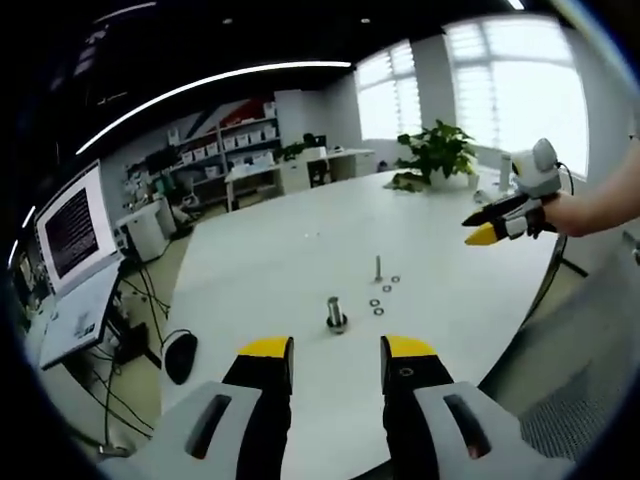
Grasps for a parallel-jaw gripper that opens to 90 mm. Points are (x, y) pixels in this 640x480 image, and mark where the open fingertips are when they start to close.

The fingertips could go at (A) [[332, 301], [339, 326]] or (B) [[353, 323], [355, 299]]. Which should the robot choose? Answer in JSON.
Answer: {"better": "A", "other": "misses"}

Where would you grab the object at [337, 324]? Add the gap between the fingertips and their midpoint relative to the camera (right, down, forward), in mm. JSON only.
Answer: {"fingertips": [[325, 316], [346, 312]], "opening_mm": 35, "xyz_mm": [3, 114, 327]}

